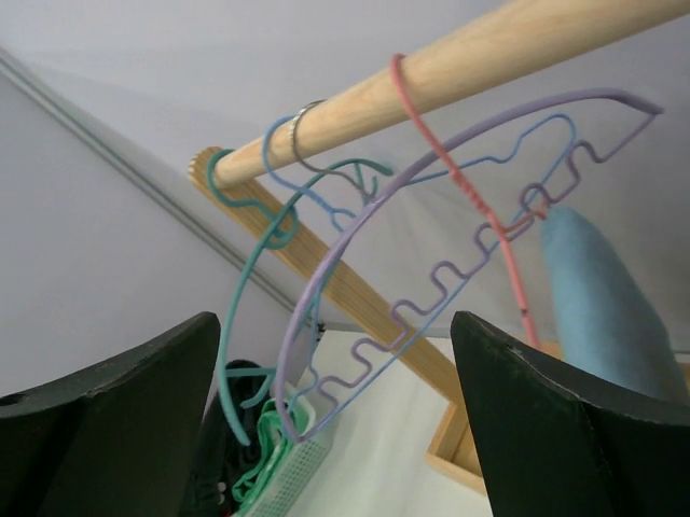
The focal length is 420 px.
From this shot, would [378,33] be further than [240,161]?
Yes

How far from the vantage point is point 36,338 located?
80.2 centimetres

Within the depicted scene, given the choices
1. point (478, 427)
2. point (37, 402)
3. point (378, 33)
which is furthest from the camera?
point (378, 33)

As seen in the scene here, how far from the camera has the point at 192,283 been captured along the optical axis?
1.005 meters

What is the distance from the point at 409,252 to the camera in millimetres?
717

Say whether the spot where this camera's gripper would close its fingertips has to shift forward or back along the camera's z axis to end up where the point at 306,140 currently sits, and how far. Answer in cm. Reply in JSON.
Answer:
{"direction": "forward", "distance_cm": 12.5}

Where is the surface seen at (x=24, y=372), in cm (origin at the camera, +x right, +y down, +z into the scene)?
(-60.5, 20.8, 78.8)

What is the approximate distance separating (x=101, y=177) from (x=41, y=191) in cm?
11.3

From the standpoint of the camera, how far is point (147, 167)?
89.4 centimetres

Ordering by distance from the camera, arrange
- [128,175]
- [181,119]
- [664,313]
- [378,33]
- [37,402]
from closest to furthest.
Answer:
[37,402]
[378,33]
[664,313]
[181,119]
[128,175]

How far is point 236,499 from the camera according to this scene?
73.7cm

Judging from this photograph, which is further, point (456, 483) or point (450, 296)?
point (450, 296)

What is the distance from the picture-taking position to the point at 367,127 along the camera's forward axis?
23.6cm

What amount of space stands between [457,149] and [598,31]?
1.219 feet

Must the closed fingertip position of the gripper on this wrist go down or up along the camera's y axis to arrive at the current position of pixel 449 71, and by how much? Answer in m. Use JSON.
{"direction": "up", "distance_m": 0.103}

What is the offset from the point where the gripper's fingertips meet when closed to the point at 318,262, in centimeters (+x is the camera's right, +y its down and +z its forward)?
(-2.7, -2.0, 34.3)

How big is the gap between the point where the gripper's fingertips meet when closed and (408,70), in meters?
0.125

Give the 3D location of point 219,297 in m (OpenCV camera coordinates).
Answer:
(-0.311, 0.089, 1.047)

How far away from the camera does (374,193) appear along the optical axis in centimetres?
62.3

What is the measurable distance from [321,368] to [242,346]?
0.702 ft

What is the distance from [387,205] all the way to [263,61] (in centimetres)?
26.1

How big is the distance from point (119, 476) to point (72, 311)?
0.914 m

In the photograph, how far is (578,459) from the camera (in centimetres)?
7.0

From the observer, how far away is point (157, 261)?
95.6 centimetres

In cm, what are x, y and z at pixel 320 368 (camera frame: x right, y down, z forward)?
(-6.0, 26.6, 105.1)

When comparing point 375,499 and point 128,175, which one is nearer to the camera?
point 375,499

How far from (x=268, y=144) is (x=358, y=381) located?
26.23 inches
